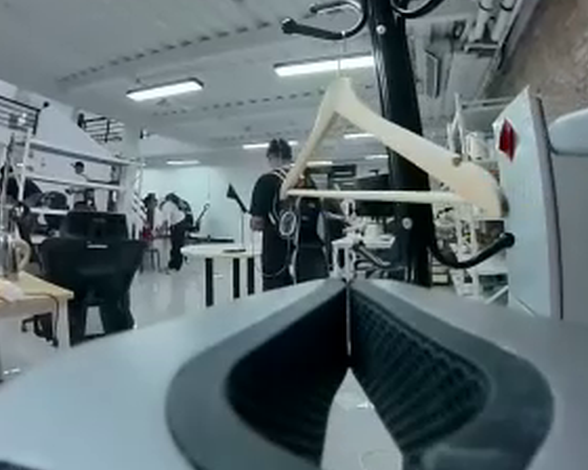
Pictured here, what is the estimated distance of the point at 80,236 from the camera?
4.840 ft

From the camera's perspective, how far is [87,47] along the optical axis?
2.956 m

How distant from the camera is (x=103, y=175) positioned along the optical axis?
4360 mm

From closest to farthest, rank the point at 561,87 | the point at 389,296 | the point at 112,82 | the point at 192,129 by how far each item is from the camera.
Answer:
1. the point at 389,296
2. the point at 561,87
3. the point at 112,82
4. the point at 192,129

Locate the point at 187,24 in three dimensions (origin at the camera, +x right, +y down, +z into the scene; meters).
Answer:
(-1.125, -1.967, 2.605)

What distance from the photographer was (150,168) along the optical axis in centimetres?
467.6

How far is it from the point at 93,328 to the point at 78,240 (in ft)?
1.687

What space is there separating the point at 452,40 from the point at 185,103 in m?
3.671

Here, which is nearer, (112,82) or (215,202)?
(112,82)

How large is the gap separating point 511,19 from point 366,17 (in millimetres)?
2323

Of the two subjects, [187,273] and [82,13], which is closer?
[82,13]

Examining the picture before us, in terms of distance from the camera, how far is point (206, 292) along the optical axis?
3.214m

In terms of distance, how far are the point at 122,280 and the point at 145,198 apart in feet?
10.814

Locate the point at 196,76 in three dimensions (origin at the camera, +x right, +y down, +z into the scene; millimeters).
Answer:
(-1255, -1847, 3500)

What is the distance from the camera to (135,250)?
171.4cm

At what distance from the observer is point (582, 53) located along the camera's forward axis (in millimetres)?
1102

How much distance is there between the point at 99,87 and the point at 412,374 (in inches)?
188.22

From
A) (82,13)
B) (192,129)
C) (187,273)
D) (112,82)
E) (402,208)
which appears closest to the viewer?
(402,208)

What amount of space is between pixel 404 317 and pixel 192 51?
3.684 metres

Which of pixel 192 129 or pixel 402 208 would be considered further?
pixel 192 129

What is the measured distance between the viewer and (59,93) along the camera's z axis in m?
3.626

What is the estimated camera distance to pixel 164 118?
422.3cm

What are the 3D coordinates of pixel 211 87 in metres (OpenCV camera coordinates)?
(-1.145, -1.863, 3.818)
